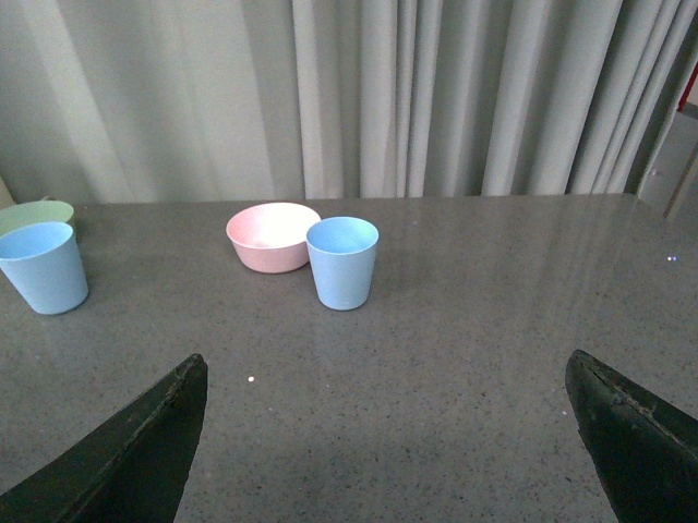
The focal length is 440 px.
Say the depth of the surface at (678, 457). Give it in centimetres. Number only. 6.9
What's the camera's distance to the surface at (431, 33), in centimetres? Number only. 56.6
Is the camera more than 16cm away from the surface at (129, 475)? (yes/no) No
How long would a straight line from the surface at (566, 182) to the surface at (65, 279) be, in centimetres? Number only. 73.2
